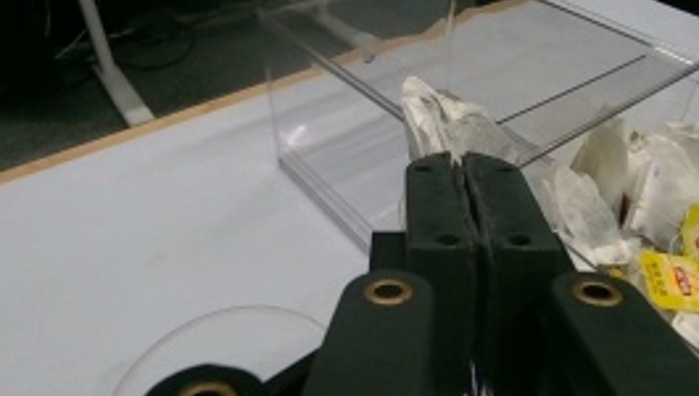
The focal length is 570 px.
- closest between the spot at pixel <69, 106> and the white tea bag @ <441, 125>: The white tea bag @ <441, 125>
